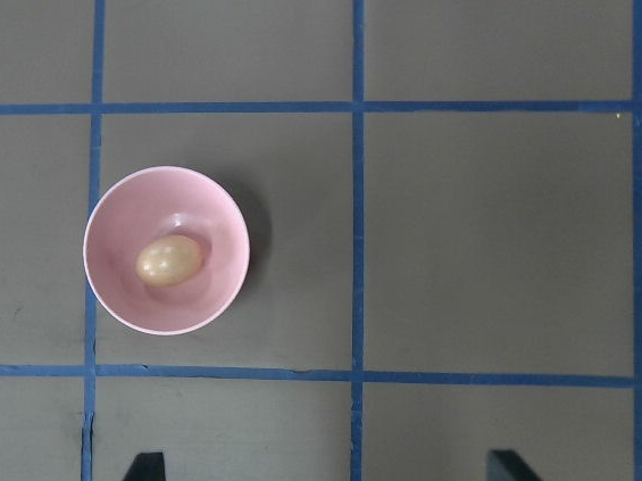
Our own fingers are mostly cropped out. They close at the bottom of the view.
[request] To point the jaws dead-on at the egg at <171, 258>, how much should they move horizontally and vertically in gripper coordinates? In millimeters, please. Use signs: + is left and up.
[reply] (108, 40)
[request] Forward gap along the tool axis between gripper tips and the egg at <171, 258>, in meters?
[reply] 0.30
